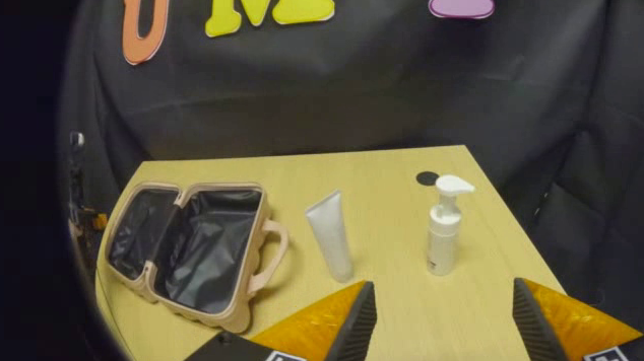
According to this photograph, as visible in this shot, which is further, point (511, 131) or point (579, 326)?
point (511, 131)

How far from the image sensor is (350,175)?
2.620ft

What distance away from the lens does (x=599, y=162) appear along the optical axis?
71.5 centimetres

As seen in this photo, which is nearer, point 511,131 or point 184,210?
point 184,210

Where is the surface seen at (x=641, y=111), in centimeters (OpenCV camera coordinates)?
(77.8, -20.4, 53.1)

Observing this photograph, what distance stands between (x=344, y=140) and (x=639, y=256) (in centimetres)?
92.8

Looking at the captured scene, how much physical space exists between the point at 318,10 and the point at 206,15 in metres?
0.282

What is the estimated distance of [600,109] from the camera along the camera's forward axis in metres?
0.670

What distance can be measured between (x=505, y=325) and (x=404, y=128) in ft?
1.964

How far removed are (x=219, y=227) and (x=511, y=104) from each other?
792mm

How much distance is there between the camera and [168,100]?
84.2 centimetres

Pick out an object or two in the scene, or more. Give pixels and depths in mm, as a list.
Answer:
- upright pump bottle (444, 224): 432 mm
- white tube (330, 237): 463 mm
- light wooden table (402, 360): 395 mm
- opened pink suitcase (193, 254): 584 mm

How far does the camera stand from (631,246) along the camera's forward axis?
0.624 m

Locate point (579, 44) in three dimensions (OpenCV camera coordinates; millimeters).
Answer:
(639, -421, 609)

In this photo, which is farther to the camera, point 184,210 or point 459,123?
point 459,123

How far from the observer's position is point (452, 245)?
0.461m

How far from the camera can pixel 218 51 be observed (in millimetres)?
738

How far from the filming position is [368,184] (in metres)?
0.762
